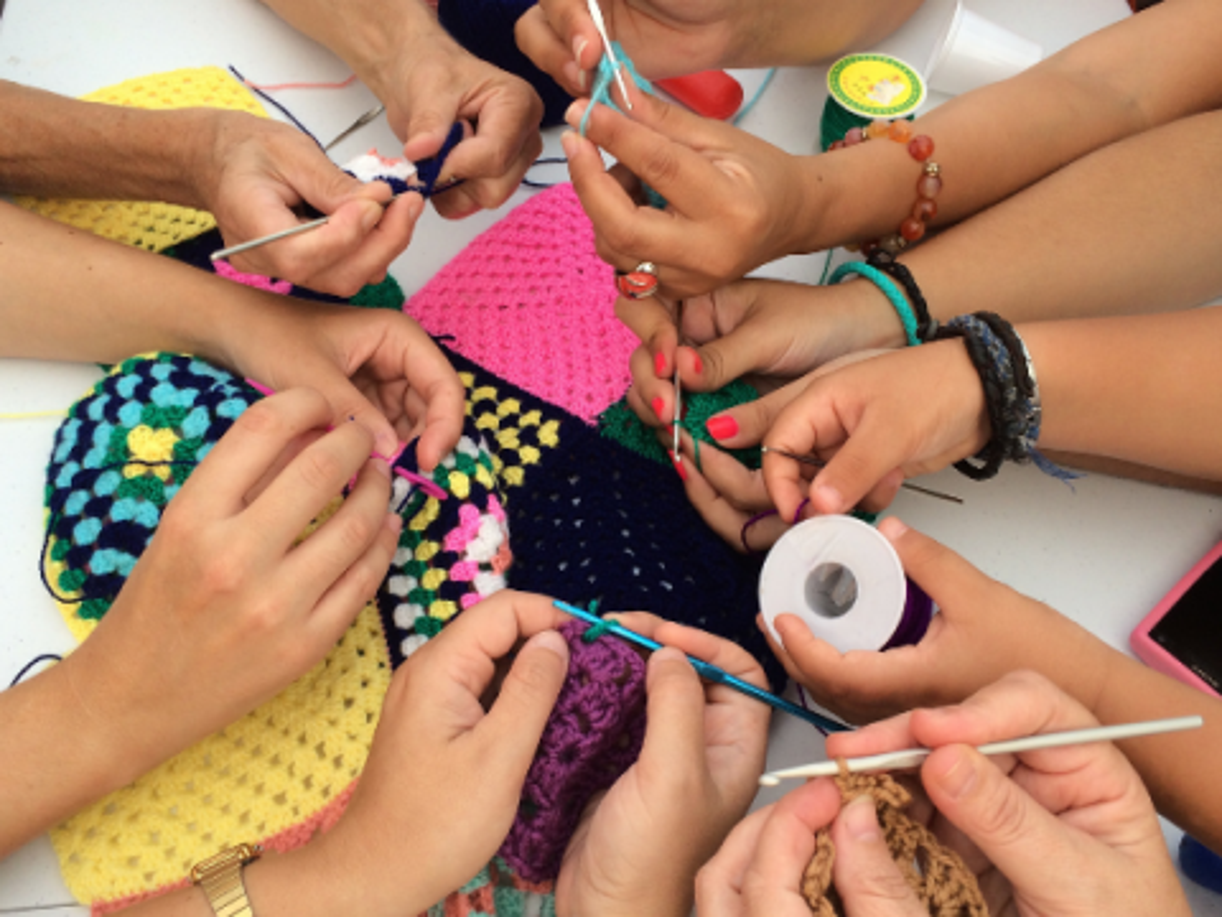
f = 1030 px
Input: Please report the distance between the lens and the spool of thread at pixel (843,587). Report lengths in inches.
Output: Its depth is about 14.6 in.
